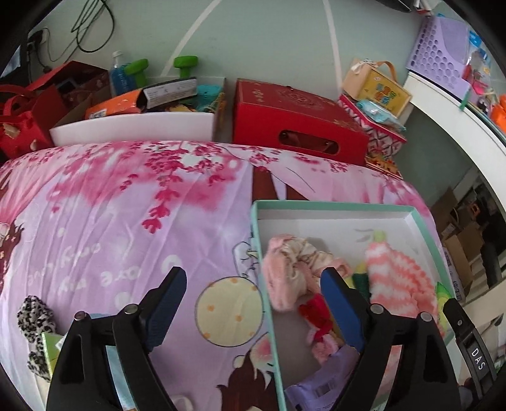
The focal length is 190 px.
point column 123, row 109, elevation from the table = 5 cm
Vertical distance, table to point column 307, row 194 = 0 cm
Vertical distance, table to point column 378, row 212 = 2 cm
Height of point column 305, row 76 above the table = 9 cm
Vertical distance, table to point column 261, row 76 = 5 cm
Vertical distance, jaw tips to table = 5 cm
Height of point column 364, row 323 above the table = 11 cm
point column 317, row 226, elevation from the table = 0 cm
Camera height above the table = 18 cm
